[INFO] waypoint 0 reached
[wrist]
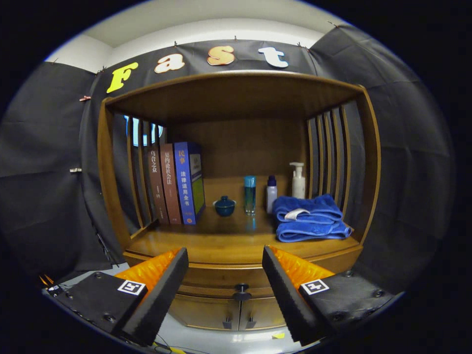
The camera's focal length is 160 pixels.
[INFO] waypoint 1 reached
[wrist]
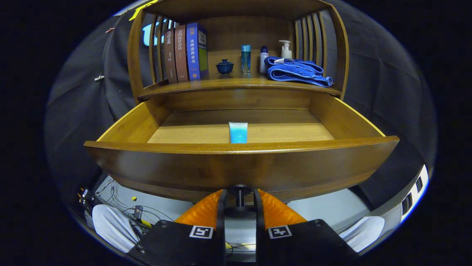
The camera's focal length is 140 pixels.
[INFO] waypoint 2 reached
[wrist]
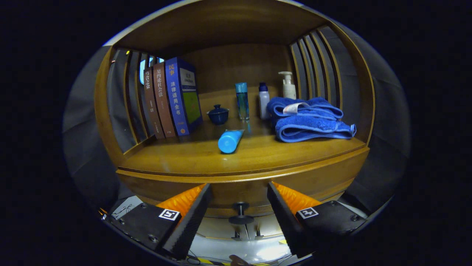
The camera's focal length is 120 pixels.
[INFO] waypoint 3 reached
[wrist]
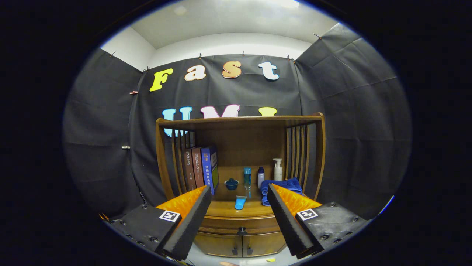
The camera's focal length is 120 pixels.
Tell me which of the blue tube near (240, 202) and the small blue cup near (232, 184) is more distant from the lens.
the small blue cup
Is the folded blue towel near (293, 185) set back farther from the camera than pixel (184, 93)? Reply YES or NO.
NO
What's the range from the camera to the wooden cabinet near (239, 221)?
0.335 m
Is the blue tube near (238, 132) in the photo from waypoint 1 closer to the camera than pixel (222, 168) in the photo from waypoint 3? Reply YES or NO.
YES
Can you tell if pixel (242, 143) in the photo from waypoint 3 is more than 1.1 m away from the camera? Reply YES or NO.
NO
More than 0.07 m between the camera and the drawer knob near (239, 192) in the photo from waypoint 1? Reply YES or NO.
YES
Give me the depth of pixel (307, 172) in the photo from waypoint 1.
0.126 m
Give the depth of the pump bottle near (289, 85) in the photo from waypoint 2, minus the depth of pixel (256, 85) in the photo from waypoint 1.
0.047 m
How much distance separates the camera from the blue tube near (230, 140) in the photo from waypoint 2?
0.195 m
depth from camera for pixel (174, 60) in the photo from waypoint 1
0.387 m
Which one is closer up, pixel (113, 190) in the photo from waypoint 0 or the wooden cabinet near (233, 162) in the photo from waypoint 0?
pixel (113, 190) in the photo from waypoint 0
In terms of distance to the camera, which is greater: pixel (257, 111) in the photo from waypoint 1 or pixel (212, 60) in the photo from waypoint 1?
pixel (212, 60) in the photo from waypoint 1
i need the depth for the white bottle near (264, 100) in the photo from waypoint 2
0.350 m
